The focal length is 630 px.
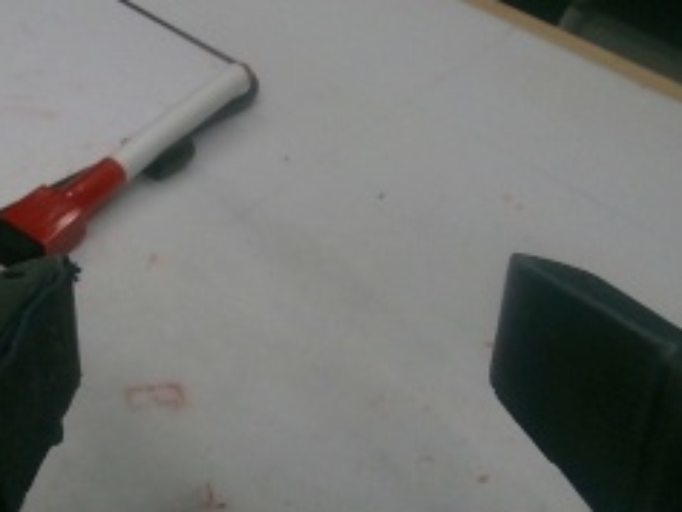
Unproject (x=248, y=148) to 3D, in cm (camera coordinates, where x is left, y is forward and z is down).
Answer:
(3.4, 23.0, -4.0)

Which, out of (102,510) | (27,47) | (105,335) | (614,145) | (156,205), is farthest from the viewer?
(614,145)

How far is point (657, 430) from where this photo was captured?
2.99 inches

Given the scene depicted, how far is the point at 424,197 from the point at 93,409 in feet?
0.484

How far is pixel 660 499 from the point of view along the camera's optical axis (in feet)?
0.251

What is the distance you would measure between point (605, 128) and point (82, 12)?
25.4 centimetres

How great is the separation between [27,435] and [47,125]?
0.498ft

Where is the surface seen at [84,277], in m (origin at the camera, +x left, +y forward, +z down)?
(0.070, 0.162, 0.006)

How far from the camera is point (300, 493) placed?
139 millimetres

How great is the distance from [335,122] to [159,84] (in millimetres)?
73

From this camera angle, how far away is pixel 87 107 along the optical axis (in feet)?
0.690

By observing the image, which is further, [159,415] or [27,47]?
[27,47]

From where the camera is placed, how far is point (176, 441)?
138 millimetres

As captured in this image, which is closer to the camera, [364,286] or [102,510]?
[102,510]

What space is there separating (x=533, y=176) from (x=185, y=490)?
20.2cm

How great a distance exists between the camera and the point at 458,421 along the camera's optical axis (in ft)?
0.555

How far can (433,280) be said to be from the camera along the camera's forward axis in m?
0.207

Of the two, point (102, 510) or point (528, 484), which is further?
point (528, 484)

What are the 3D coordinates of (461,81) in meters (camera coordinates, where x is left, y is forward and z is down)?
(-0.058, 0.325, -0.086)

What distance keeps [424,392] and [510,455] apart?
0.026m

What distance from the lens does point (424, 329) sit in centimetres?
19.0

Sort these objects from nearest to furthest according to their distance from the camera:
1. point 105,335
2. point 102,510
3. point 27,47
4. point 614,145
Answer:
point 102,510 → point 105,335 → point 27,47 → point 614,145

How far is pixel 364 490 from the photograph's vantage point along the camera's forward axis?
14.5 cm
